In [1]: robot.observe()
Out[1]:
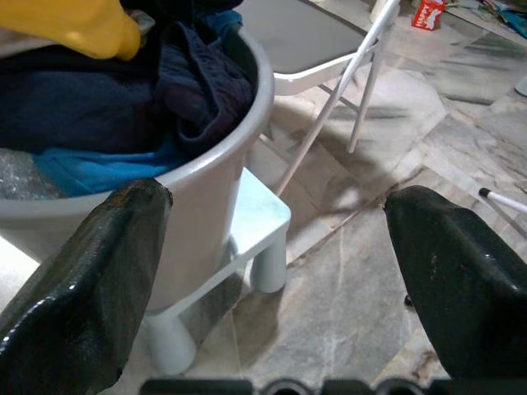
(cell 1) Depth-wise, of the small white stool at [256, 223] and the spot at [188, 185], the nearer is the spot at [188, 185].
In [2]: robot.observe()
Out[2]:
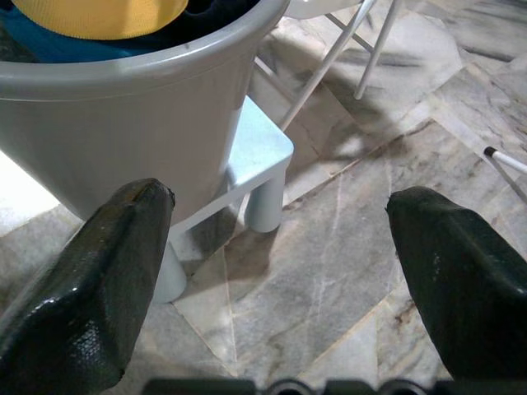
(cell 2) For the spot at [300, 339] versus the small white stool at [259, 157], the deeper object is the spot at [300, 339].
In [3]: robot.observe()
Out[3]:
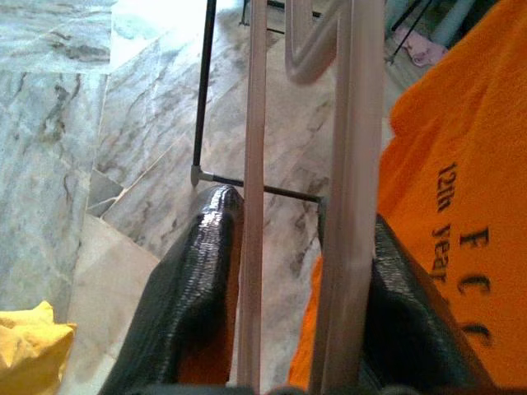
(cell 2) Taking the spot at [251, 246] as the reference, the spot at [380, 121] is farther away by 10.1 inches.
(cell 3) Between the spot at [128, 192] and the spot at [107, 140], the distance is 6.6 inches.
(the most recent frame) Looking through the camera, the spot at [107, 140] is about 35.2 inches away.
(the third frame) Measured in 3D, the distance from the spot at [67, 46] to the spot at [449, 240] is 46.0 inches.
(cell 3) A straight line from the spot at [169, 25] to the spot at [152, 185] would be 24.0 inches long.
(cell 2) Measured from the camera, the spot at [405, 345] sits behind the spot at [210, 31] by 20.5 inches.
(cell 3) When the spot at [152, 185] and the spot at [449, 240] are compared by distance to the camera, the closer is the spot at [449, 240].
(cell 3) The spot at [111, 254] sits 30.2 inches from the camera.
